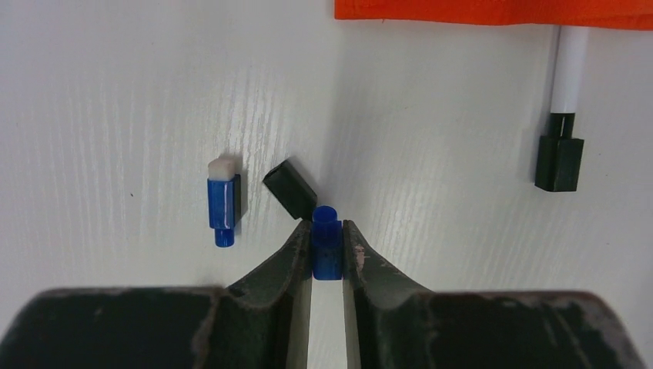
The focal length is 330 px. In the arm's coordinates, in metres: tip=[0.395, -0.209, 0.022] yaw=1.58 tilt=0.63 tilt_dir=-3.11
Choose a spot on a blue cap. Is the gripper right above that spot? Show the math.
Blue cap: at (327, 226)
Going straight down, the gripper lands at: (327, 226)
Offset right in the image ≈ 0.000 m
Offset up in the image ≈ 0.008 m
Image right, in the arm's axes = (cos(yaw), sin(yaw)) = (cos(1.58), sin(1.58)) = (-0.009, 1.000)
Image up, in the arm's axes = (-sin(yaw), cos(yaw)) = (-1.000, -0.009)
Move = offset right * image right + offset up * image up = 0.000 * (-0.009, 1.000) + 0.008 * (-1.000, -0.009) = (-0.008, 0.000) m
Goal = tip + move = (0.395, -0.209) + (-0.008, 0.000) = (0.387, -0.209) m
Distance to move = sqrt((-0.008)^2 + 0.000^2) = 0.008 m
Lined up (within 0.02 m)? 0.008 < 0.02, so yes
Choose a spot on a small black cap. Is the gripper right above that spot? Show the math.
Small black cap: at (284, 182)
Going straight down, the gripper lands at: (327, 226)
Offset right in the image ≈ -0.019 m
Offset up in the image ≈ 0.021 m
Image right, in the arm's axes = (cos(yaw), sin(yaw)) = (cos(1.58), sin(1.58)) = (-0.009, 1.000)
Image up, in the arm's axes = (-sin(yaw), cos(yaw)) = (-1.000, -0.009)
Move = offset right * image right + offset up * image up = -0.019 * (-0.009, 1.000) + 0.021 * (-1.000, -0.009) = (-0.021, -0.019) m
Goal = tip + move = (0.395, -0.209) + (-0.021, -0.019) = (0.374, -0.228) m
Distance to move = sqrt((-0.021)^2 + (-0.019)^2) = 0.028 m
Lined up (within 0.02 m)? 0.028 >= 0.02, so no
